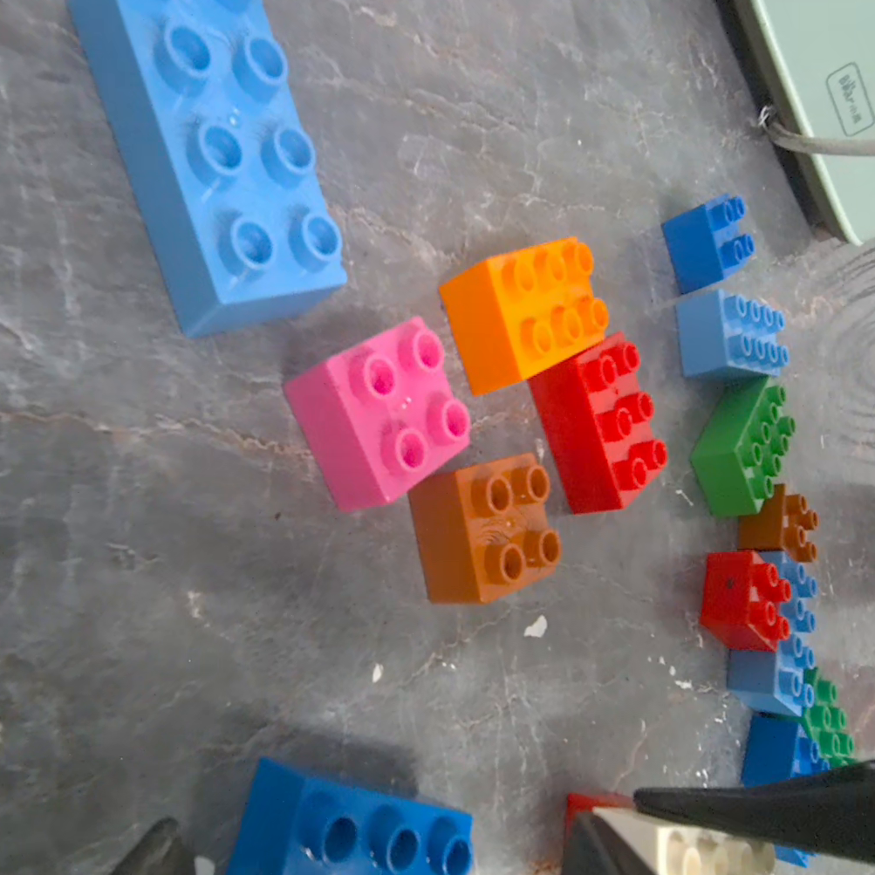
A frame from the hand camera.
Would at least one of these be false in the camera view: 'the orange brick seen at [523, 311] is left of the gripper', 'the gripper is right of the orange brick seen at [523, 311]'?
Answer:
yes
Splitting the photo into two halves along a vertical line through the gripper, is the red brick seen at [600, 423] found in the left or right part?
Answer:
right
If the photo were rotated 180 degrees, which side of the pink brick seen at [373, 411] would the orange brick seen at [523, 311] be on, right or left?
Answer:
left
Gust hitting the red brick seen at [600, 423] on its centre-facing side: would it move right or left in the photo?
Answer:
right
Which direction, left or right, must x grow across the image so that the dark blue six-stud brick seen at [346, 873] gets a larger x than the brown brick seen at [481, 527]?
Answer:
left
